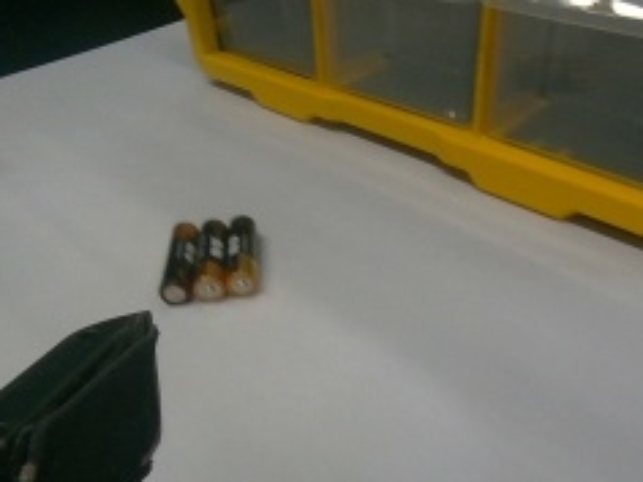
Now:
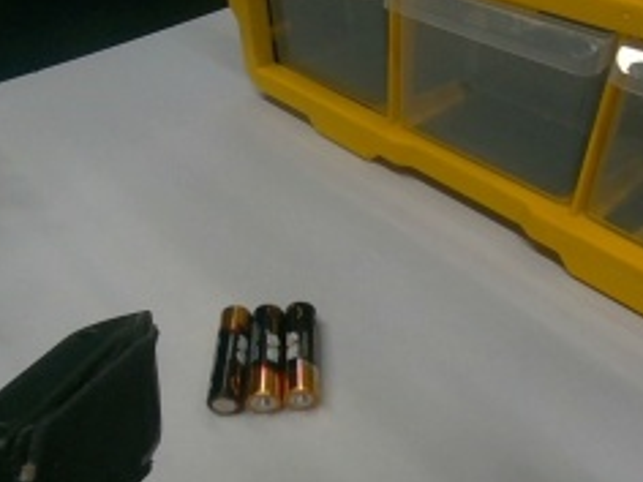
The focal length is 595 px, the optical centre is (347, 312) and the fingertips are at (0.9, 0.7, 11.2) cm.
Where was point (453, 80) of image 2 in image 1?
[376, 50]
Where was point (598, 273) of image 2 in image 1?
[501, 182]
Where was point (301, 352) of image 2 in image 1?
[241, 249]
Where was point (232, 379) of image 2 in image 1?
[182, 272]
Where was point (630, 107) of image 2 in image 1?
[506, 28]
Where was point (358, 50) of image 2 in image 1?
[293, 36]
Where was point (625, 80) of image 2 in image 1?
[496, 0]
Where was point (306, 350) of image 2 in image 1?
[246, 247]
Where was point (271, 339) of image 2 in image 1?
[215, 242]
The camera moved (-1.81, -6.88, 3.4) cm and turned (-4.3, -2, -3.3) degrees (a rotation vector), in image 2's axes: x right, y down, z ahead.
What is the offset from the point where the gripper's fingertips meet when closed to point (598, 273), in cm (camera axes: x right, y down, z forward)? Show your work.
Match in image 1: (501, 182)
Lens distortion: small
With the camera's turn undone = (501, 182) rotated by (4.3, 2, 3.3) degrees = (535, 143)
Parallax in y = 143 - 273 = -130 px
Pixels from centre = 143 - 312 = -169 px
Depth = (focal length * move down - pixels from centre * move ahead) / parallax = (595 * (-6.88) - (-169) * 3.4) / (-130) = (-4093.6 - (-574.6)) / (-130) = -3519 / (-130) = 27.1 cm
Right of the camera = (x - centre x) * depth / focal length = (598 - 347) * 27.1 / 595 = 11.4 cm
Down from the camera = (y - centre y) * depth / focal length = (273 - 312) * 27.1 / 595 = -1.8 cm
Offset = (right, down, depth) - fingertips = (11.4, -1.8, 27.1) - (0.9, 0.7, 11.2) = (10.5, -2.5, 15.9) cm
Would closing now pinch that exact spot? no
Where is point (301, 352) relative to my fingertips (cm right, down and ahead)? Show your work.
Match in image 1: (241, 249)
Lens distortion: small
With the camera's turn undone = (241, 249) rotated by (4.3, 2, 3.3) degrees = (266, 198)
Parallax in y = 198 - 352 = -154 px
Pixels from centre = 198 - 312 = -114 px
Depth = (focal length * move down - pixels from centre * move ahead) / parallax = (595 * (-6.88) - (-114) * 3.4) / (-154) = (-4093.6 - (-387.6)) / (-154) = -3706 / (-154) = 24.1 cm
Right of the camera = (x - centre x) * depth / focal length = (301 - 347) * 24.1 / 595 = -1.9 cm
Down from the camera = (y - centre y) * depth / focal length = (352 - 312) * 24.1 / 595 = 1.6 cm
Offset = (right, down, depth) - fingertips = (-1.9, 1.6, 24.1) - (0.9, 0.7, 11.2) = (-2.8, 0.9, 12.9) cm
Would closing now pinch that exact spot? no
